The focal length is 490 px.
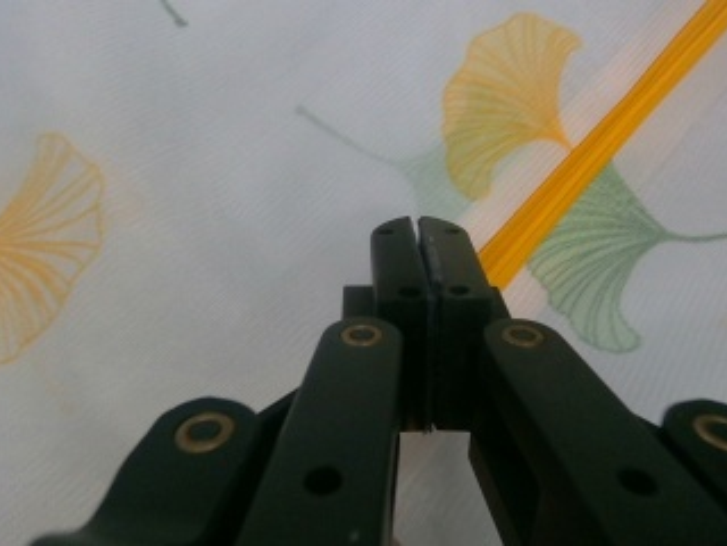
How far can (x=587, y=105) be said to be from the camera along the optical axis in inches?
4.95

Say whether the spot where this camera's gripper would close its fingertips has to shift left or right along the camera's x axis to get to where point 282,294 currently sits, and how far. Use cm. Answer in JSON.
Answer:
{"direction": "left", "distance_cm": 2.8}

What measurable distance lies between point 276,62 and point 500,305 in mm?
87

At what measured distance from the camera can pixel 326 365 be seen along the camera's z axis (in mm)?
68

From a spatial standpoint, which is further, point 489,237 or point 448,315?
point 489,237

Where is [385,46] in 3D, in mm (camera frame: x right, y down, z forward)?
(6, -58, 126)

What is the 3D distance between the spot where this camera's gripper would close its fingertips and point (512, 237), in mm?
29

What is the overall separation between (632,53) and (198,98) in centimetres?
11.6

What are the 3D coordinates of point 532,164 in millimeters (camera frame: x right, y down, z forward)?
(43, -27, 123)

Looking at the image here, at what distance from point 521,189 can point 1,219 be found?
0.127 meters

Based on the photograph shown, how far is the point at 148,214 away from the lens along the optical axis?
0.400 ft

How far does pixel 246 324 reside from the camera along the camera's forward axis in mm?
116

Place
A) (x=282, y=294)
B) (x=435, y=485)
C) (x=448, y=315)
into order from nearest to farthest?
(x=448, y=315), (x=435, y=485), (x=282, y=294)

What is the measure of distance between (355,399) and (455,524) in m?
0.057

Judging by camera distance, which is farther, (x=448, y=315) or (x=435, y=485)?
(x=435, y=485)

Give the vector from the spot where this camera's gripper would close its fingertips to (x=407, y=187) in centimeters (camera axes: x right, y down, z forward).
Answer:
(0.2, -1.6, 1.4)

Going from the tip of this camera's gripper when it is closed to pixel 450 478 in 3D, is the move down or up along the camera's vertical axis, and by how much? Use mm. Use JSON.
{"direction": "down", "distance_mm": 45}

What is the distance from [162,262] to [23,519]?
0.060 m

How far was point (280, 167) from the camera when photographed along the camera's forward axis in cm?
12.3

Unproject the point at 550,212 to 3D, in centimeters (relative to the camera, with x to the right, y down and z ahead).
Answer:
(4.6, -1.5, 11.9)

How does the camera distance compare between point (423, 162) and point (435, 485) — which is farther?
point (423, 162)

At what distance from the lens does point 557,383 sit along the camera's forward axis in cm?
6.3

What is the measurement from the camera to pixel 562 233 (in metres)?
0.117

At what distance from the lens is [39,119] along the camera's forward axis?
126mm

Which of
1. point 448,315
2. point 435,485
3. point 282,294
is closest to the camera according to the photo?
point 448,315

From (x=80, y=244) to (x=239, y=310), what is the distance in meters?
0.042

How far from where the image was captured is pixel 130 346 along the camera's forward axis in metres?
0.115
